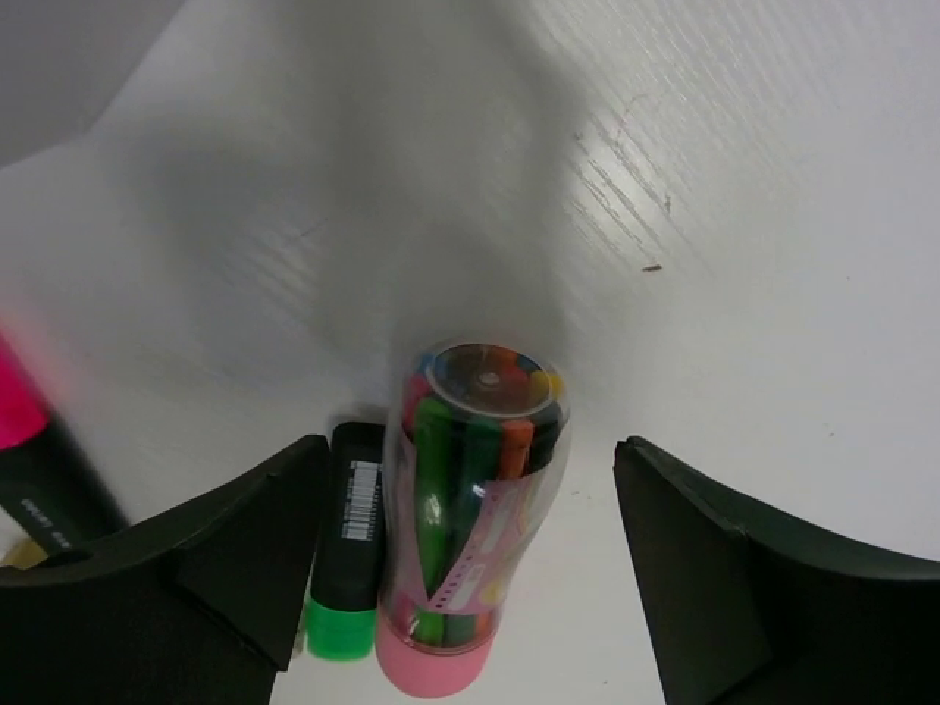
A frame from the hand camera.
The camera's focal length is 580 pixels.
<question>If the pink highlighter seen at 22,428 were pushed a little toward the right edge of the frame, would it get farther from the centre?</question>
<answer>no</answer>
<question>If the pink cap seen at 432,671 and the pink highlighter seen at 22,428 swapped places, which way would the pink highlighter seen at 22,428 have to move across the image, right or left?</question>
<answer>right</answer>
